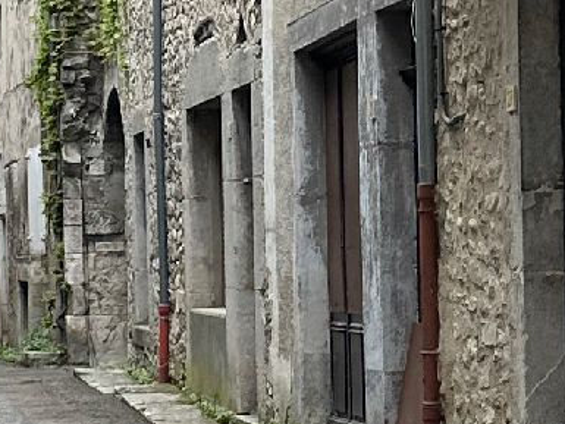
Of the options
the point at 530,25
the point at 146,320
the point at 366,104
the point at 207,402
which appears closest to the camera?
the point at 530,25

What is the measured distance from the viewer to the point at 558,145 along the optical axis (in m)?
7.38

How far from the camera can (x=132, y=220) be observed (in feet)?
59.7

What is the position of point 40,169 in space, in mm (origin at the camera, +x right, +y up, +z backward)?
(-1896, 336, -21173)

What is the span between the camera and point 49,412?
1455cm

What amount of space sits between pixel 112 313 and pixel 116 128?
136 cm

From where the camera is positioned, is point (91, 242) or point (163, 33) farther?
point (91, 242)

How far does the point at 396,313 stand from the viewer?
34.2 ft

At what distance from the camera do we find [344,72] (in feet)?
37.9

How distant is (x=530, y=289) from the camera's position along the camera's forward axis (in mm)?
7424

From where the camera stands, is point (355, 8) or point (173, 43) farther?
point (173, 43)

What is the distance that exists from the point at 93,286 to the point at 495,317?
469 inches

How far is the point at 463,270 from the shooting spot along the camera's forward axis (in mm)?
8122

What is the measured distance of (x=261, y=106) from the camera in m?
12.7

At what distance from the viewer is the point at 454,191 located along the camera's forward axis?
811cm

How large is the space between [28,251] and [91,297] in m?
3.20

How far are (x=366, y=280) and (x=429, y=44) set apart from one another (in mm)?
2521

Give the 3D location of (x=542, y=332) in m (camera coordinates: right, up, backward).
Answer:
(0.69, -0.32, -7.44)

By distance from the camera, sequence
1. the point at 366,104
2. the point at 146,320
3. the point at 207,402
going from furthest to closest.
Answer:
the point at 146,320 → the point at 207,402 → the point at 366,104

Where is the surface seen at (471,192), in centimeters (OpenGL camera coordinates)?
(54, 5, -788)

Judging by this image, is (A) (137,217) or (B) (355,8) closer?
(B) (355,8)

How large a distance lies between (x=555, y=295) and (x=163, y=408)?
694 centimetres

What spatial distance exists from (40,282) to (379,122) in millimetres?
11888
